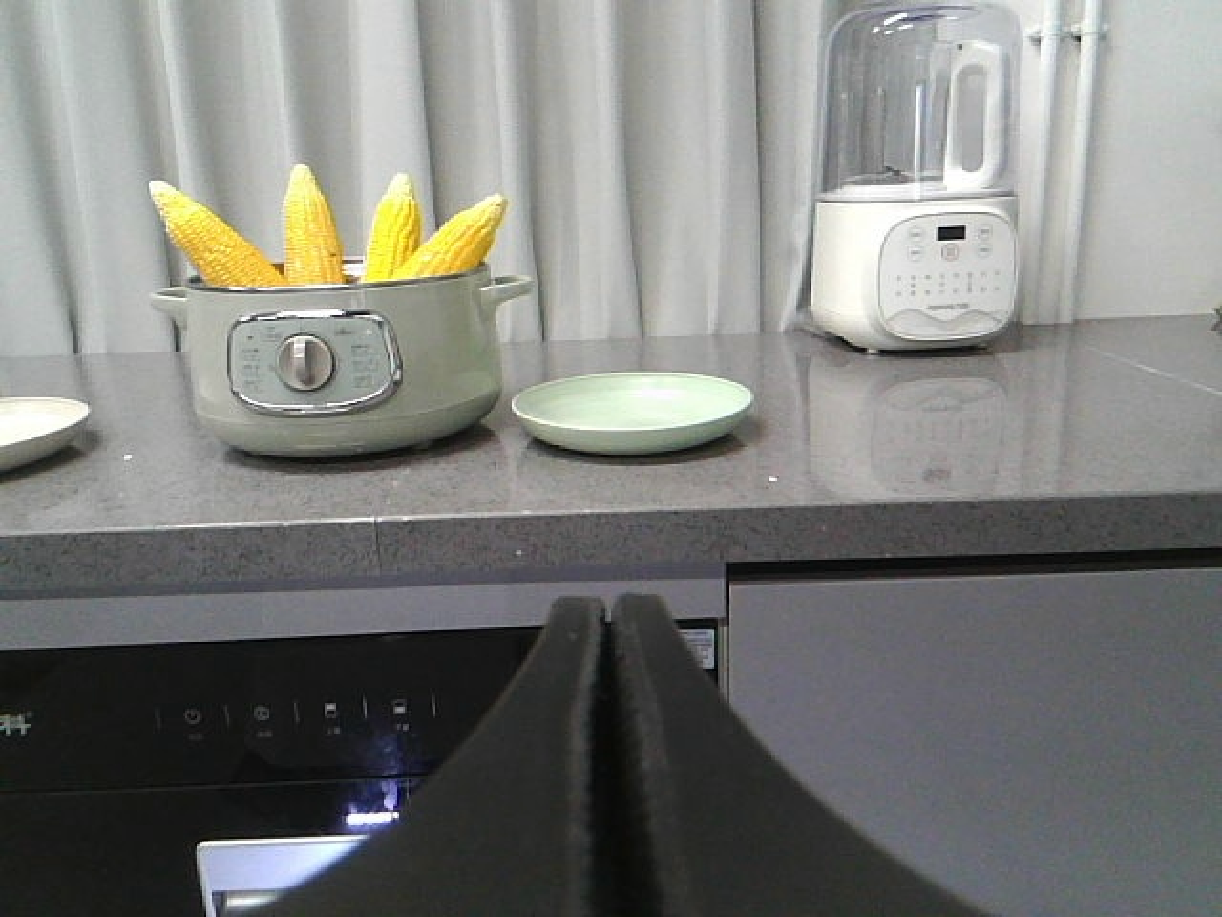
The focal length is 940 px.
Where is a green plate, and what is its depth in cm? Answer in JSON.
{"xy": [608, 411], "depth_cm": 81.6}
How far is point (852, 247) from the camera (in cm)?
103.1
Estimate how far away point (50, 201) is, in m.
1.187
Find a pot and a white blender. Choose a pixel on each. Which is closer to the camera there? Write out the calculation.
Pot: at (358, 367), depth ≈ 67.5 cm
White blender: at (913, 272), depth ≈ 99.9 cm
Compare the depths: 67.5 < 99.9
Closer to the camera: pot
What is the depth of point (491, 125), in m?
1.166
